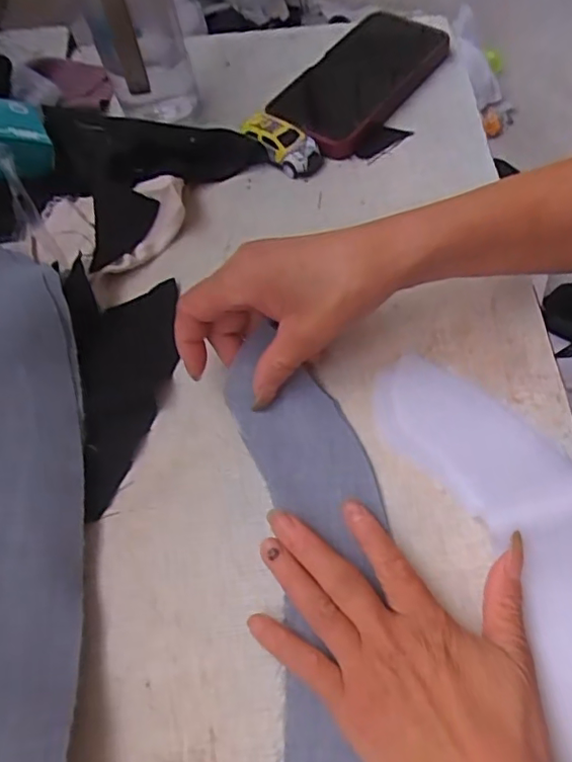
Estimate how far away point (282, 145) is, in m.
0.415
